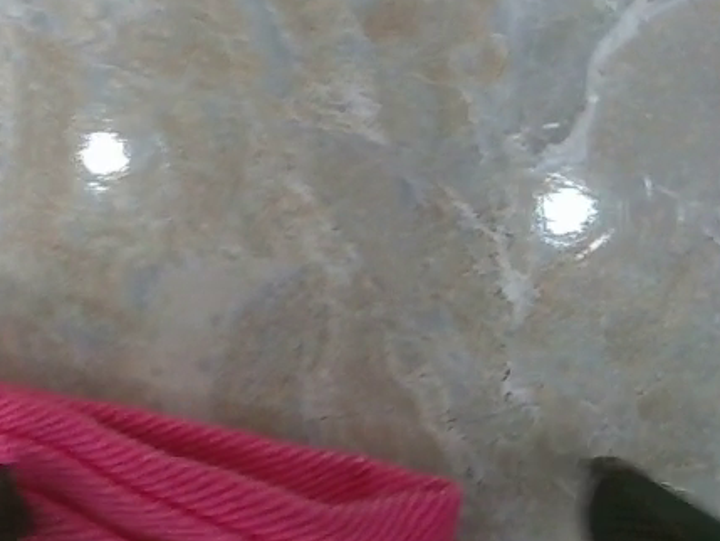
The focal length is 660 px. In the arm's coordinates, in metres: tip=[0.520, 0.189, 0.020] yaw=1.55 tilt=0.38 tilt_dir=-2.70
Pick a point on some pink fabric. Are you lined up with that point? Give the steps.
Pink fabric: pixel (193, 540)
Where the gripper would land: (305, 497)
Gap right in the image ≈ -0.015 m
Gap up in the image ≈ -0.005 m
Image right, in the arm's axes = (cos(yaw), sin(yaw)) = (cos(1.55), sin(1.55)) = (0.021, 1.000)
Image up, in the arm's axes = (-sin(yaw), cos(yaw)) = (-1.000, 0.021)
Move = gap right × image right + gap up × image up = -0.015 × (0.021, 1.000) + (-0.005) × (-1.000, 0.021) = (0.005, -0.015) m
Goal = tip + move = (0.520, 0.189) + (0.005, -0.015) = (0.525, 0.174) m
Length of the move = √(0.005² + (-0.015)²) = 0.016 m
Lined up (within 0.02 m)? 0.016 < 0.02, so yes
